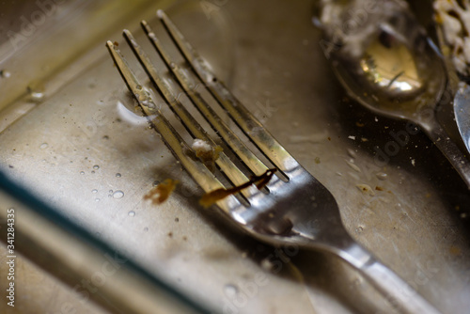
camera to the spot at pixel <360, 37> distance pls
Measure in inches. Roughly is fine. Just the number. 7
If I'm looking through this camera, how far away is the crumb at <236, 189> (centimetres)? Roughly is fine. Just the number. 14
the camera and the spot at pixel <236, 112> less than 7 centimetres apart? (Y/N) N.
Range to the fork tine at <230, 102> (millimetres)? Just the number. 155
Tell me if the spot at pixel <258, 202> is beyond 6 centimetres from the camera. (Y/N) Y.
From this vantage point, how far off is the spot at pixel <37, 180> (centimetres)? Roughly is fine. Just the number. 14
